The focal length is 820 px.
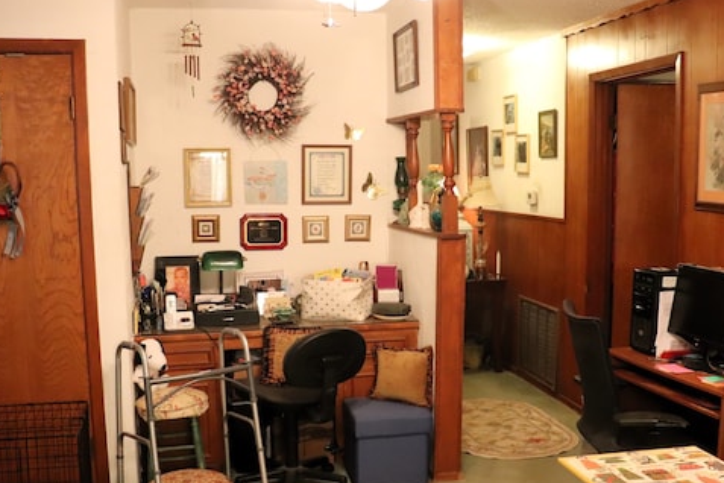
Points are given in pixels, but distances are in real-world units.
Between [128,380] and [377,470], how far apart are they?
129cm

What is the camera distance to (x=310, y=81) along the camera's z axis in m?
4.78

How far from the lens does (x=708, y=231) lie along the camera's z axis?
4.06 metres

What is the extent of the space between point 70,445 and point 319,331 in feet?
4.12

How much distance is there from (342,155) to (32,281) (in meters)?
1.90

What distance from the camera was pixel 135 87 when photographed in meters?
4.58

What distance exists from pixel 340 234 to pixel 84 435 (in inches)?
74.8

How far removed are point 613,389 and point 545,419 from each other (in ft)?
6.43

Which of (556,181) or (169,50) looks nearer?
(169,50)

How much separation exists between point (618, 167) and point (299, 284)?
214cm

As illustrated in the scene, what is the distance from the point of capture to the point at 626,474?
8.36 ft

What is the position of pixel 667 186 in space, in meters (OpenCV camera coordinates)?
(1.97, -0.36, 5.27)

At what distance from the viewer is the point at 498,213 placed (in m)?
6.61

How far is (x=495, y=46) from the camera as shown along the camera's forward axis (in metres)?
6.10

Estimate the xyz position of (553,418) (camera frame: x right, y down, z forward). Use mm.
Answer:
(1230, 1137, 5200)

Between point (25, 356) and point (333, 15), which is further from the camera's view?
point (333, 15)

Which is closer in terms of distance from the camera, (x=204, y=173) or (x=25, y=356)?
(x=25, y=356)

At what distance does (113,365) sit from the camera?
12.7 ft

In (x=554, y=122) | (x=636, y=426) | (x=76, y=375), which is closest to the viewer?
(x=636, y=426)

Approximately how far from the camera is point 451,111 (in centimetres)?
398

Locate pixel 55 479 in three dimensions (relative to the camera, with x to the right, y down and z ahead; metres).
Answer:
(-1.42, 1.10, 3.76)

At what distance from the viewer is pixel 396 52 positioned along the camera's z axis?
15.0 feet

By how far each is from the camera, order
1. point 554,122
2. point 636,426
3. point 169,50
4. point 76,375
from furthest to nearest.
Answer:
point 554,122
point 169,50
point 76,375
point 636,426
